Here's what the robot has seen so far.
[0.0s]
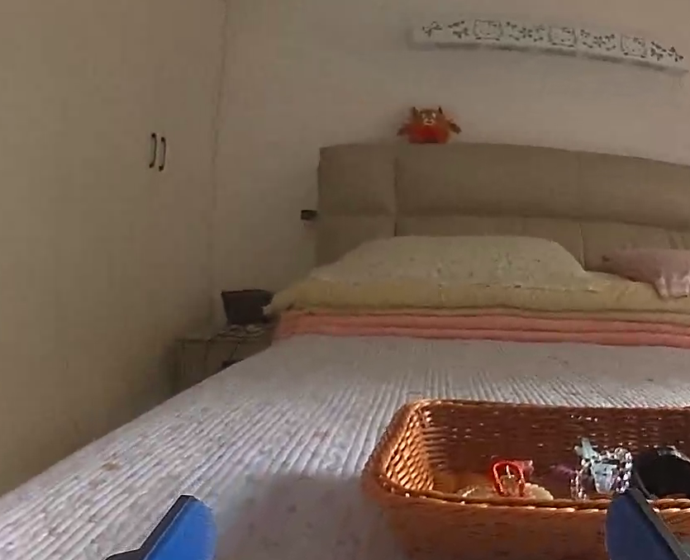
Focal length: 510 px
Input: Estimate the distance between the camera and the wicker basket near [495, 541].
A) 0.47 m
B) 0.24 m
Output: B
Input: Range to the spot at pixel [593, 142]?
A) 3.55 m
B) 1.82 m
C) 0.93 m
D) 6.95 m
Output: B
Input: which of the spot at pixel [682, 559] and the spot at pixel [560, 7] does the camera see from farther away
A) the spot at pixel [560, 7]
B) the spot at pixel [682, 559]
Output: A
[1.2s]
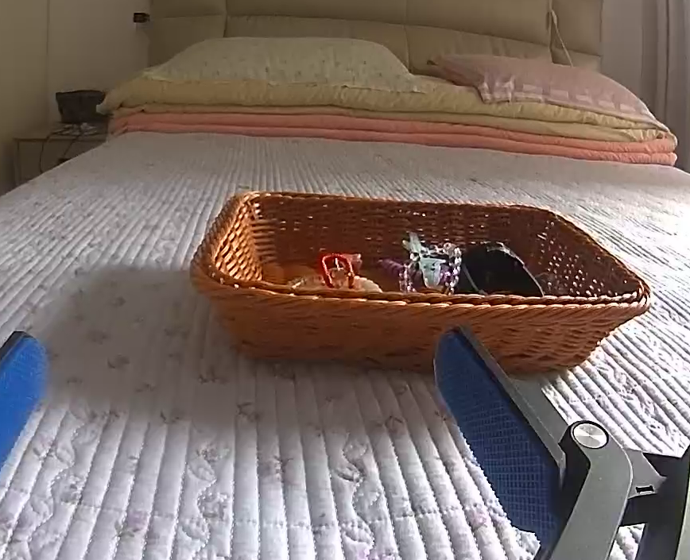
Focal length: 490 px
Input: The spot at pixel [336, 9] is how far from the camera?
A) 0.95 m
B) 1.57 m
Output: B
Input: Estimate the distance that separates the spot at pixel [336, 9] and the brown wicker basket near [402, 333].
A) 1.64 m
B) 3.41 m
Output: A
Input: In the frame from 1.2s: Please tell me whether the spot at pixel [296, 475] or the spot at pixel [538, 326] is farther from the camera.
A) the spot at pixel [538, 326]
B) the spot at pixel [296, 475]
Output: A
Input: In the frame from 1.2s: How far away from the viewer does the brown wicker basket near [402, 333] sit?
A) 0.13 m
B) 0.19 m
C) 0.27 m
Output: C
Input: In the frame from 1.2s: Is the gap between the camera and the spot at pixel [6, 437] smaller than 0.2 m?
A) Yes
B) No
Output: A
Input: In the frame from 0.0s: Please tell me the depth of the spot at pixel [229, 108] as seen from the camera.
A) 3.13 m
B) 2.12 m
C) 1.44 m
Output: B
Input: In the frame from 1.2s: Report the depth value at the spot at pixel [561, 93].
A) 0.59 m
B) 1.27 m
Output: B
